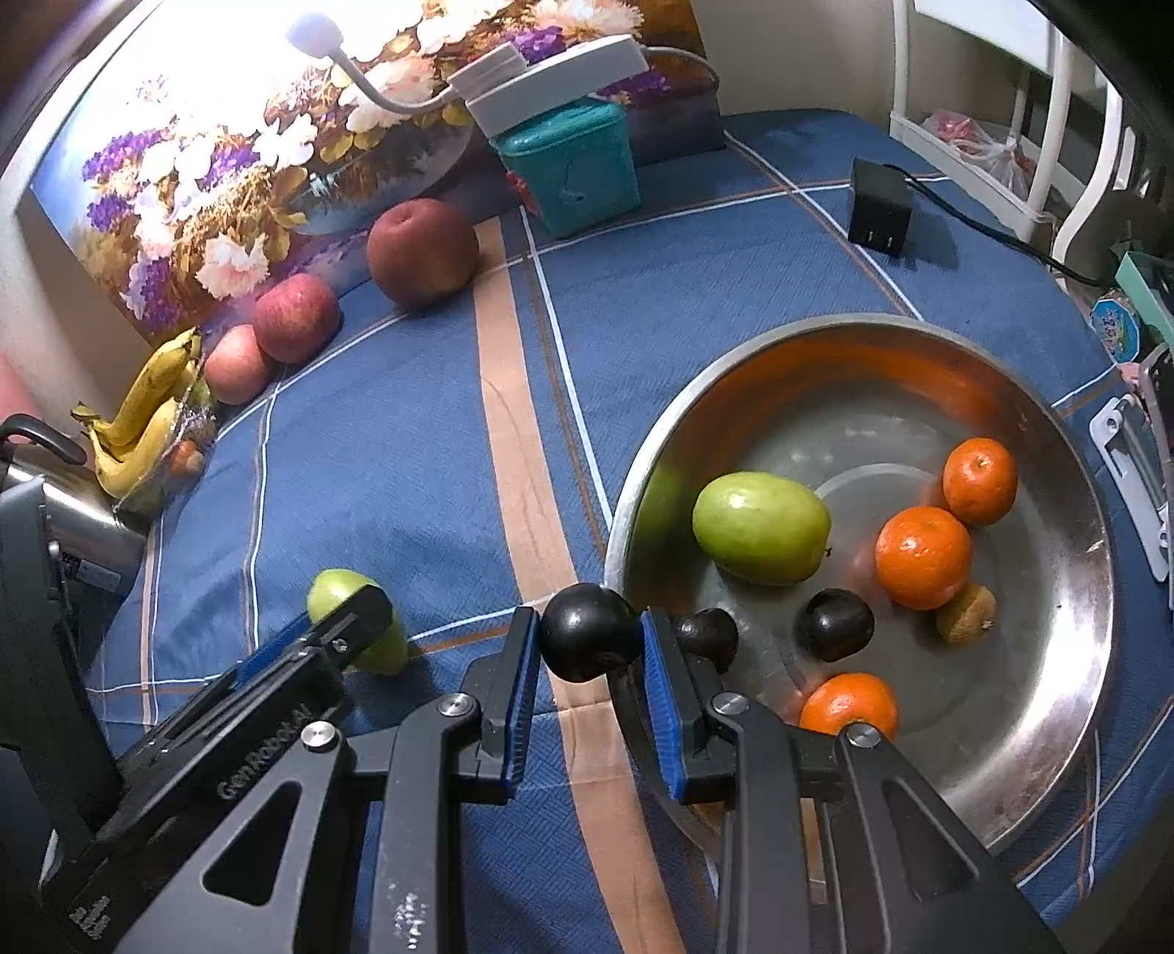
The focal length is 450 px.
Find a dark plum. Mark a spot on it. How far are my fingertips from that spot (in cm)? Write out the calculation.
Where the fingertips would meet: at (588, 628), depth ≈ 12.9 cm
Dark plum: at (589, 630), depth ≈ 10.9 cm
Forward = object depth - fingertip depth = 10.9 - 12.9 = -2.0 cm
Right of the fingertips ≈ 0.0 cm
Down from the fingertips ≈ -0.5 cm
Distance = √(forward² + right² + down²) = √((-2.0)² + 0.0² + (-0.5)²) = 2.1 cm
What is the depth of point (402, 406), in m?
0.245
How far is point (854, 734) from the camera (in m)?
0.064
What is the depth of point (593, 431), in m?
0.205
